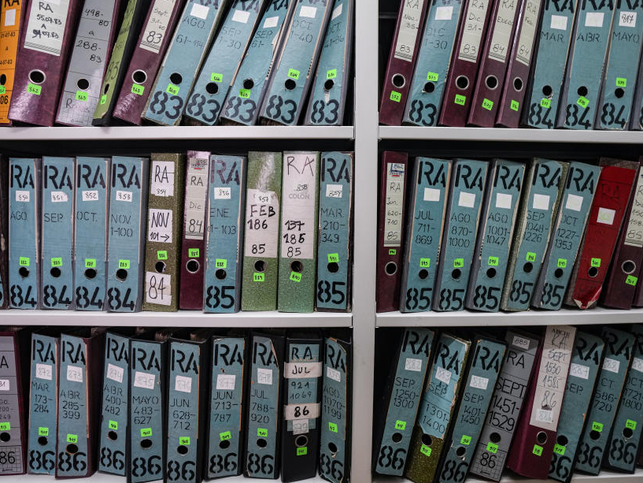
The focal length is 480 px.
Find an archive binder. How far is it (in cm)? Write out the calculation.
Location: (334, 232)
Endpoints: (332, 310), (337, 152)
Span in the image = √((337 - 332)² + (310 - 152)²) = 158 px
Physical span ≈ 31.8 cm
Distance from the camera = focal length · physical span / span in the image = 480 · 31.8 / 158 = 96.6 cm
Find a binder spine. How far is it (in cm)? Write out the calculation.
Location: (194, 229)
Endpoints: (189, 307), (201, 151)
Span in the image = √((201 - 189)² + (307 - 151)²) = 156 px
Physical span ≈ 31.9 cm
Distance from the camera = focal length · physical span / span in the image = 480 · 31.9 / 156 = 98.2 cm
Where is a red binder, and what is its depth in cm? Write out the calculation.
Location: (390, 230)
Endpoints: (386, 310), (395, 153)
Span in the image = √((395 - 386)² + (310 - 153)²) = 157 px
Physical span ≈ 32.0 cm
Distance from the camera = focal length · physical span / span in the image = 480 · 32.0 / 157 = 97.8 cm
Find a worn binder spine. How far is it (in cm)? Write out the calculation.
Location: (224, 235)
Endpoints: (219, 311), (227, 157)
Span in the image = √((227 - 219)² + (311 - 157)²) = 154 px
Physical span ≈ 31.3 cm
Distance from the camera = focal length · physical span / span in the image = 480 · 31.3 / 154 = 97.6 cm
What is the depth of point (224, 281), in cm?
97.8
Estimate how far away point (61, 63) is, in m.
0.956
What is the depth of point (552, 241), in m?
1.010
